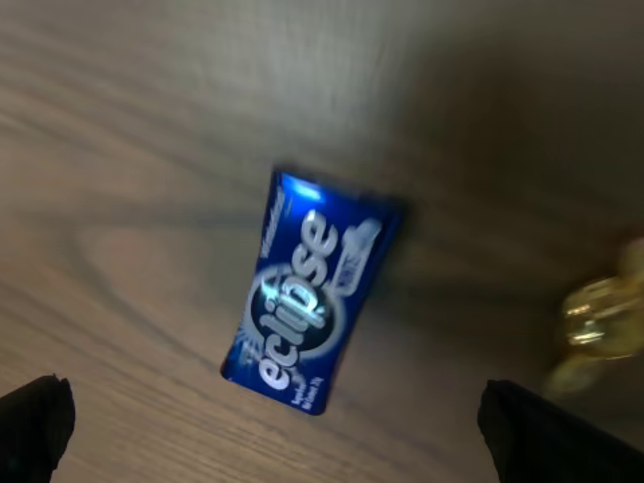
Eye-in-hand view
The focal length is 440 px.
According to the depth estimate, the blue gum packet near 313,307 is 0.132 m from the camera.
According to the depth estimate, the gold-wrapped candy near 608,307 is 0.132 m from the camera.
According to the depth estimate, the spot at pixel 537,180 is 0.134 m from the camera.
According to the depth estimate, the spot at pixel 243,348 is 0.143 m from the camera.
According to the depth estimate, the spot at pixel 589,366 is 0.139 m from the camera.
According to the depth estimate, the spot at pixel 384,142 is 0.138 m from the camera.
